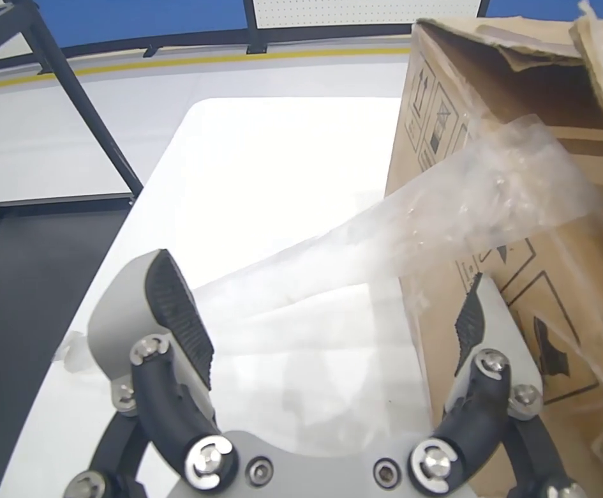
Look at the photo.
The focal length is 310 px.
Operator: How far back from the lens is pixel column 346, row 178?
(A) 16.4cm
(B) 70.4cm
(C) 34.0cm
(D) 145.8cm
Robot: (C)
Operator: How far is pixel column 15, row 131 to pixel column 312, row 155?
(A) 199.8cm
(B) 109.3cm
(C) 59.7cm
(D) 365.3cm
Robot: (A)
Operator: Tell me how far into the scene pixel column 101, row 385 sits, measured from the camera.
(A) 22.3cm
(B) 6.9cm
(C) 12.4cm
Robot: (A)
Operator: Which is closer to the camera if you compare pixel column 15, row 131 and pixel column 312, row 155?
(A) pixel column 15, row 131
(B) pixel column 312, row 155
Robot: (B)
